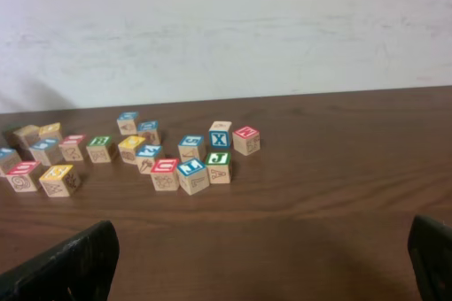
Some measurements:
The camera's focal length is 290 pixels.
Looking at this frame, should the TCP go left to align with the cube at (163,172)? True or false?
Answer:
true
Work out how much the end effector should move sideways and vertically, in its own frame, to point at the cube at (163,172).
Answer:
120 millimetres left; 113 millimetres down
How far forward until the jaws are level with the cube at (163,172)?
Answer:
238 millimetres
